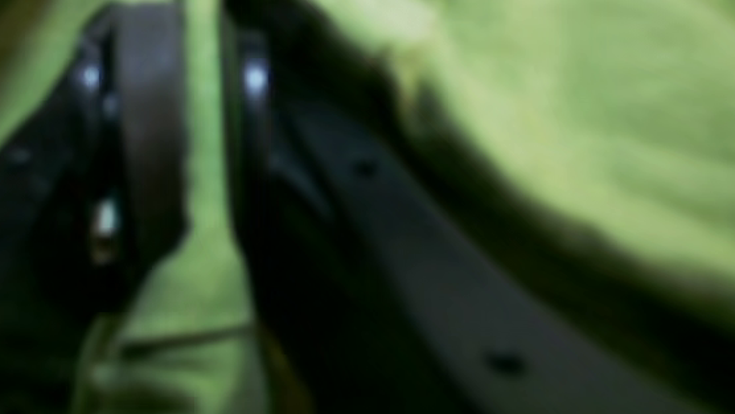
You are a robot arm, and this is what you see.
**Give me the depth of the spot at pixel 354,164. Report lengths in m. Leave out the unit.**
0.085

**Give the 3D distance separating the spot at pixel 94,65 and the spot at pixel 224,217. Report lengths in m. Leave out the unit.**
0.027

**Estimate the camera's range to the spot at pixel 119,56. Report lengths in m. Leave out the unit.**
0.091

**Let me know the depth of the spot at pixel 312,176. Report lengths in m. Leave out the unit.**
0.083

